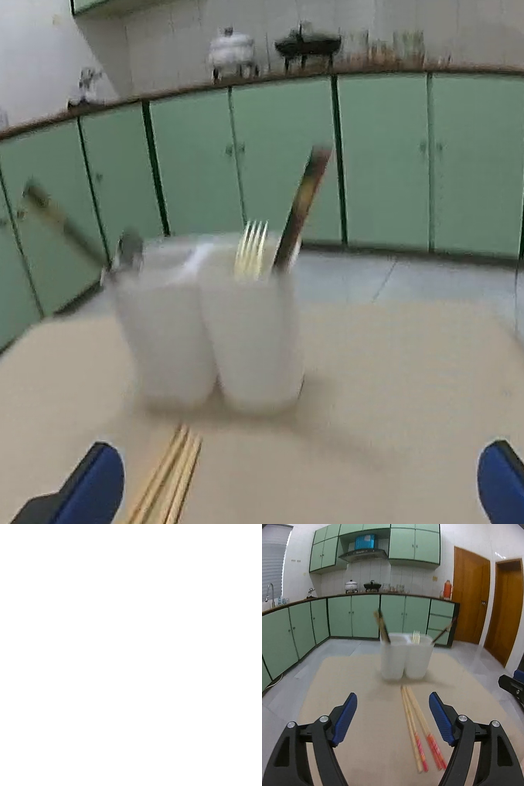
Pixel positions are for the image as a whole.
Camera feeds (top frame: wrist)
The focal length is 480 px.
So how far away from us is the white two-part utensil holder @ [214, 328] in this picture? Roughly is fine.
35 centimetres

whether the spot at pixel [460, 189] is farther from the viewer than the spot at pixel [302, 522]
Write 1 for yes and 0 for no.
1

What depth would a depth sensor at the camera report for the spot at pixel [423, 140]? Roughly is fine.
165 centimetres

Estimate depth: the spot at pixel [6, 60]. Roughly is fine.
196 centimetres

I want to know how far the spot at pixel [493, 501] is from the camera. Roughly is fine.
9 centimetres

